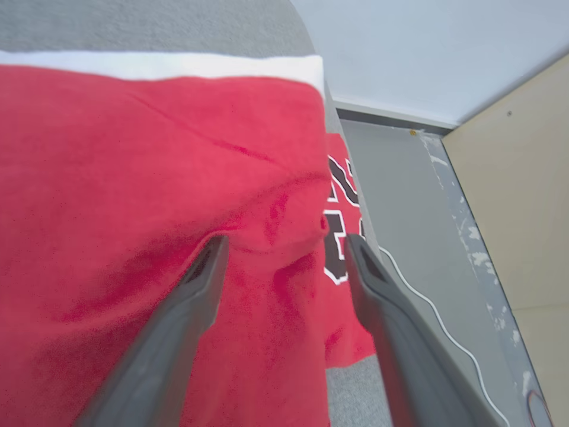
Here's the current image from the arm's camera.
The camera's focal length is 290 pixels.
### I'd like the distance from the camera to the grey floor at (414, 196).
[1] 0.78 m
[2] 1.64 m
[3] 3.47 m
1

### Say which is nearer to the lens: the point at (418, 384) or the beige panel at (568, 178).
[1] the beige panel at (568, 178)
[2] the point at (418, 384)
2

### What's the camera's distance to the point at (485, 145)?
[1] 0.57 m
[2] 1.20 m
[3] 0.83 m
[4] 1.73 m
3

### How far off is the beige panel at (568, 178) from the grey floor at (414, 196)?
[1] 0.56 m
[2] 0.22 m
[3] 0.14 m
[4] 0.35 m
4

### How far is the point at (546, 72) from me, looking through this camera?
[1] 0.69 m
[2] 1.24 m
1

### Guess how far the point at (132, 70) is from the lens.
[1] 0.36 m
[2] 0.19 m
2

